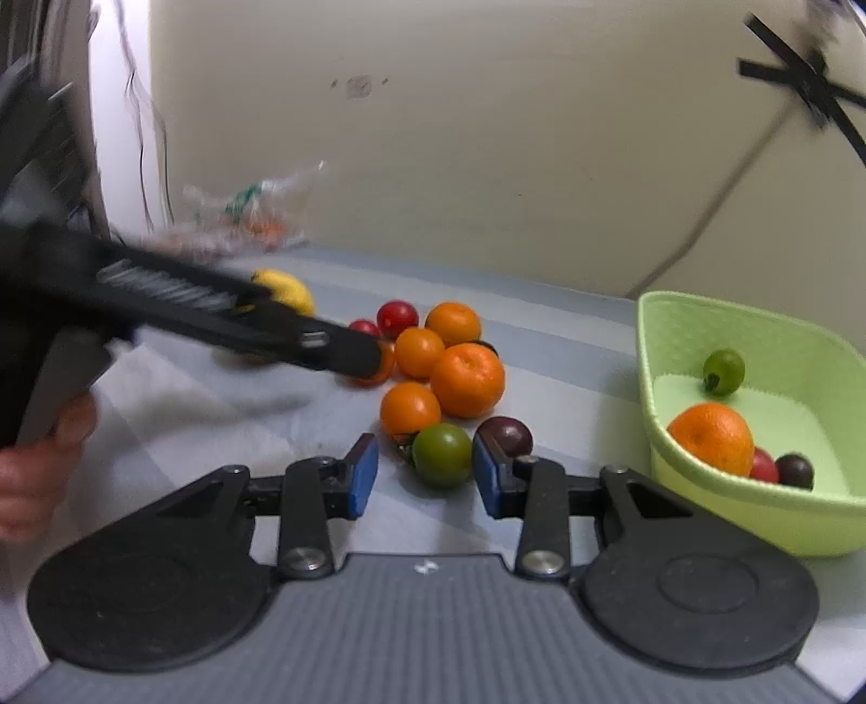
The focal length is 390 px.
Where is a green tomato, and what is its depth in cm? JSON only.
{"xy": [723, 367], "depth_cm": 19.0}
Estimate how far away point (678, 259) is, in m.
0.310
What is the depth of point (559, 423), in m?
0.227
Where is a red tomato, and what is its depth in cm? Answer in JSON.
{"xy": [395, 316], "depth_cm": 28.2}
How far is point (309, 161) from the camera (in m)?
0.456
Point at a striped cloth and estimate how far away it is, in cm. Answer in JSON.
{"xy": [155, 429], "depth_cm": 24.1}
